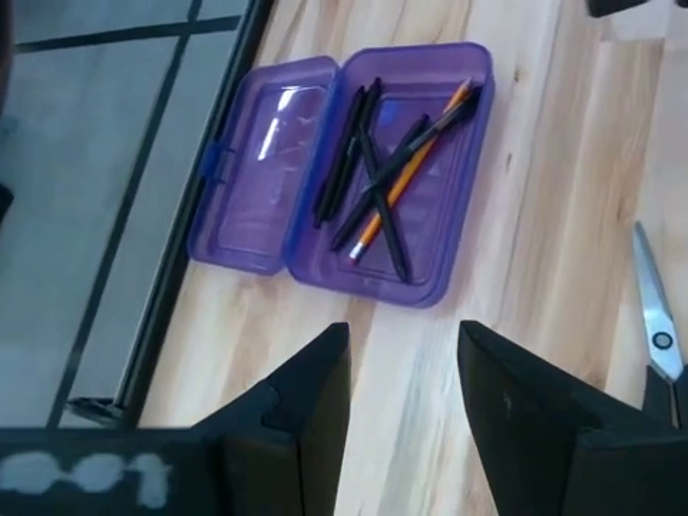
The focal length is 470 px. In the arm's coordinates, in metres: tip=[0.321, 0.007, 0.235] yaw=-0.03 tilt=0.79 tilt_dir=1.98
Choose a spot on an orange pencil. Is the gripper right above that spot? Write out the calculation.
Orange pencil: pixel (397, 189)
Spot straight below the gripper: (521, 400)
Gap right in the image ≈ -0.079 m
Gap up in the image ≈ 0.172 m
Image right, in the arm's axes = (cos(yaw), sin(yaw)) = (cos(-0.03), sin(-0.03)) = (1.000, -0.030)
Image up, in the arm's axes = (-sin(yaw), cos(yaw)) = (0.030, 1.000)
Move = gap right × image right + gap up × image up = -0.079 × (1.000, -0.030) + 0.172 × (0.030, 1.000) = (-0.074, 0.174) m
Target = tip + move = (0.321, 0.007) + (-0.074, 0.174) = (0.247, 0.181) m
Distance to move = √((-0.074)² + 0.174²) = 0.189 m
Lined up (within 0.02 m)? 0.189 ≥ 0.02, so no
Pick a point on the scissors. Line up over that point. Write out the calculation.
Scissors: pixel (661, 344)
Spot straight below the gripper: (521, 400)
Gap right in the image ≈ 0.089 m
Gap up in the image ≈ 0.030 m
Image right, in the arm's axes = (cos(yaw), sin(yaw)) = (cos(-0.03), sin(-0.03)) = (1.000, -0.030)
Image up, in the arm's axes = (-sin(yaw), cos(yaw)) = (0.030, 1.000)
Move = gap right × image right + gap up × image up = 0.089 × (1.000, -0.030) + 0.030 × (0.030, 1.000) = (0.090, 0.027) m
Target = tip + move = (0.321, 0.007) + (0.090, 0.027) = (0.411, 0.034) m
Distance to move = √(0.090² + 0.027²) = 0.094 m
Lined up already (within 0.02 m)? 0.094 ≥ 0.02, so no
